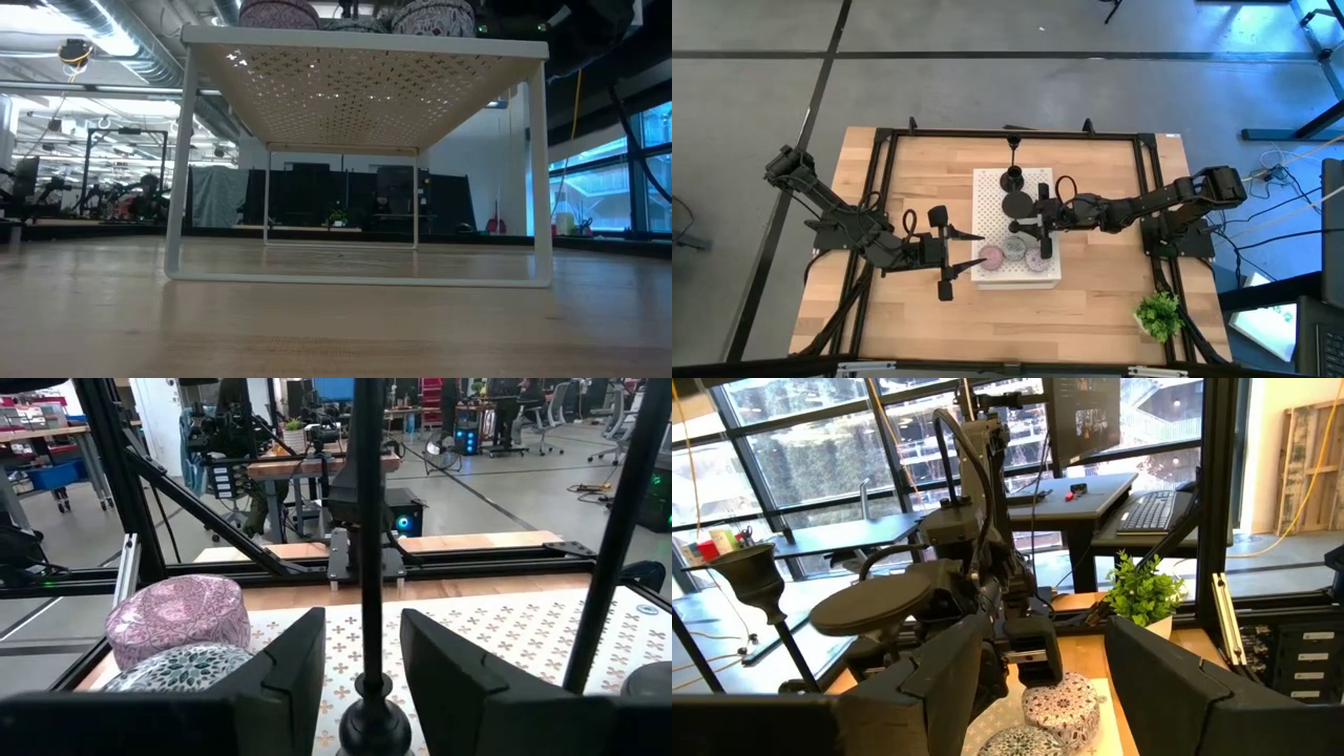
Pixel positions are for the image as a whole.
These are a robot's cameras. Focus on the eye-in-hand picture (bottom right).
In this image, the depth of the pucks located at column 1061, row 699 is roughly 28.0 cm.
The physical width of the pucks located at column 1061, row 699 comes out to 5.6 cm.
